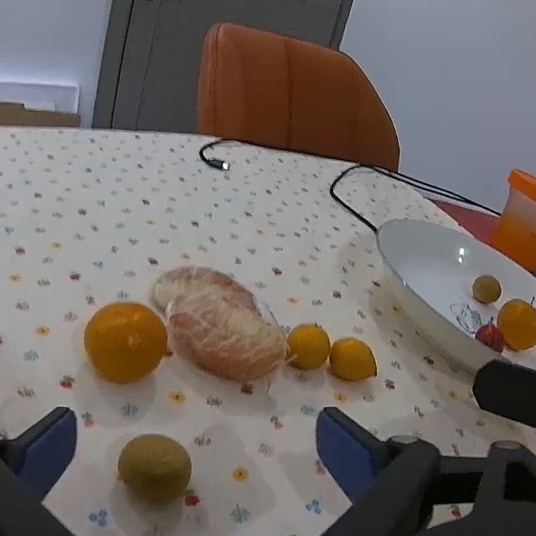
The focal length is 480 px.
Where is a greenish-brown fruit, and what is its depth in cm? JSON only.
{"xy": [152, 462], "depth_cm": 16.8}
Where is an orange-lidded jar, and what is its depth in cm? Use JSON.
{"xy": [531, 217], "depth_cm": 47.2}
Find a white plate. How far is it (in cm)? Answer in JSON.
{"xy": [432, 263], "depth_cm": 39.0}
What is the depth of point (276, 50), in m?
0.71
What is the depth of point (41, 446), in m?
0.11
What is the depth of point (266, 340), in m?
0.23
